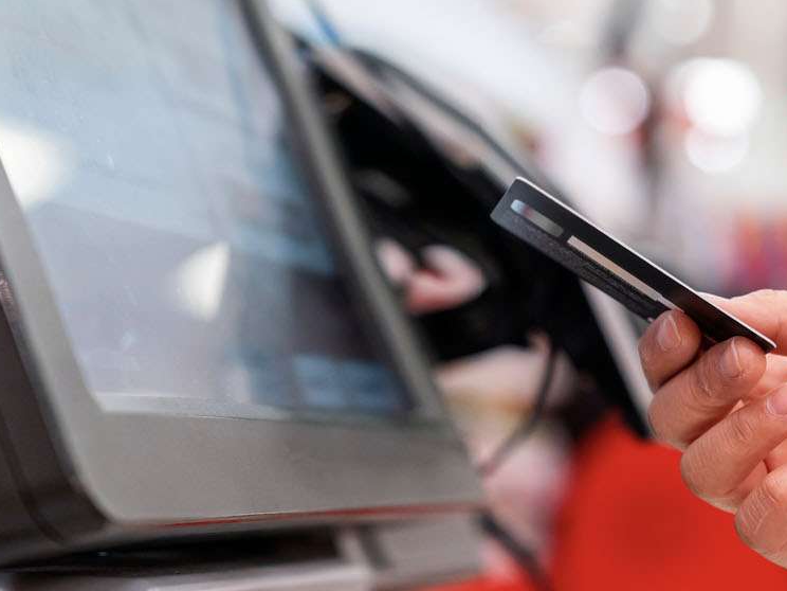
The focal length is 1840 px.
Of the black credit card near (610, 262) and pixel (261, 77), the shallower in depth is the black credit card near (610, 262).
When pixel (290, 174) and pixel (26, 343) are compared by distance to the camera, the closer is pixel (26, 343).
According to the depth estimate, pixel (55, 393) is 0.45 m from the camera.
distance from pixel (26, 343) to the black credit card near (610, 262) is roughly 0.15 m
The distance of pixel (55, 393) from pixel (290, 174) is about 0.24 m.
